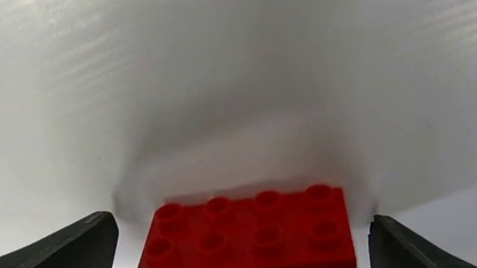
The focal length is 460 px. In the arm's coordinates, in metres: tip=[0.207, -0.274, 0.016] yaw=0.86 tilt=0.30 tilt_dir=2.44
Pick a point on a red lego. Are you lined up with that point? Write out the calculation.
Red lego: pixel (269, 251)
Going straight down, the gripper lands at: (234, 225)
Error right in the image ≈ 0.010 m
Error up in the image ≈ 0.008 m (as if seen from straight overhead; perspective puts the point's pixel below the landing spot)
Image right, in the arm's axes = (cos(yaw), sin(yaw)) = (cos(0.86), sin(0.86)) = (0.652, 0.758)
Image up, in the arm's axes = (-sin(yaw), cos(yaw)) = (-0.758, 0.652)
Move = error right × image right + error up × image up = 0.010 × (0.652, 0.758) + 0.008 × (-0.758, 0.652) = (0.000, 0.013) m
Target = tip + move = (0.207, -0.274) + (0.000, 0.013) = (0.207, -0.261) m
Distance to move = √(0.000² + 0.013²) = 0.013 m
Lined up (within 0.02 m)? 0.013 < 0.02, so yes
